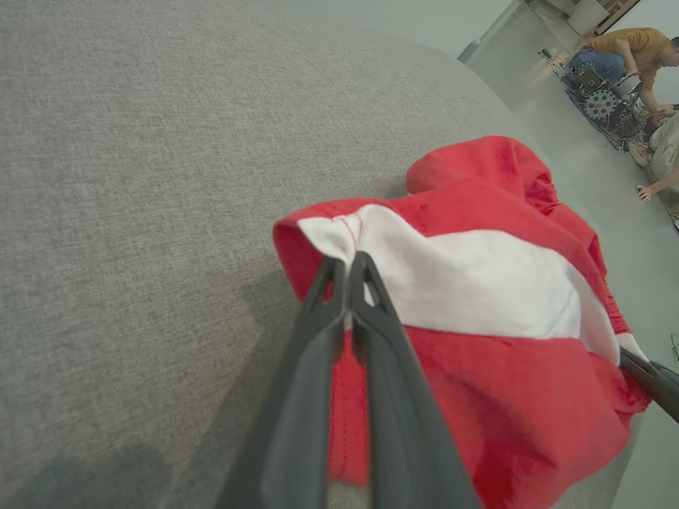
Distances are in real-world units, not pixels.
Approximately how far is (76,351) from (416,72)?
36.0cm

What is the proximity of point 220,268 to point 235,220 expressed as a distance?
2.4cm

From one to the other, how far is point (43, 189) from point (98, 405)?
75 millimetres

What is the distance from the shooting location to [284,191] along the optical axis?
16.8cm

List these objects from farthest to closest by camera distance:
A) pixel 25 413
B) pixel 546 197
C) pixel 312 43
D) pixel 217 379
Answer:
pixel 312 43, pixel 546 197, pixel 217 379, pixel 25 413

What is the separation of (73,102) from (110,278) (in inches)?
3.16

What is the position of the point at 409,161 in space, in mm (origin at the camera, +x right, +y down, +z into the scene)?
(49, -66, 242)

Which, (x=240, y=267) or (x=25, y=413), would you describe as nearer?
(x=25, y=413)

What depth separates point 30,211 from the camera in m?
0.11

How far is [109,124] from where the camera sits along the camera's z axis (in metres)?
0.14

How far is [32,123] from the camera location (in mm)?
121

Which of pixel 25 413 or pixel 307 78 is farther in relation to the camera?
pixel 307 78

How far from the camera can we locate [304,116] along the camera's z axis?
20.4 centimetres

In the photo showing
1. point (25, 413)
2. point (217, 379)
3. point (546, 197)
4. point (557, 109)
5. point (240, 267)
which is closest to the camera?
point (25, 413)

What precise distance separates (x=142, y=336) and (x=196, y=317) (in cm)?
1.8

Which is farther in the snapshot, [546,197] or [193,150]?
[546,197]

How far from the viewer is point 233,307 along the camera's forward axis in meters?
0.13

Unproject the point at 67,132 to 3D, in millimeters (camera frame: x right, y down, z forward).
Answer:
(-104, -47, 127)

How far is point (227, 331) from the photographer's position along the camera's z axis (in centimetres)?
12.4

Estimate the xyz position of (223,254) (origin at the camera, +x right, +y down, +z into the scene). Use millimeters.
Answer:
(-46, 0, 137)

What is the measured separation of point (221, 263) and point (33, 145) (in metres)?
0.08

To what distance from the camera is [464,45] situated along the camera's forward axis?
0.93 meters

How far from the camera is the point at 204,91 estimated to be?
173 millimetres
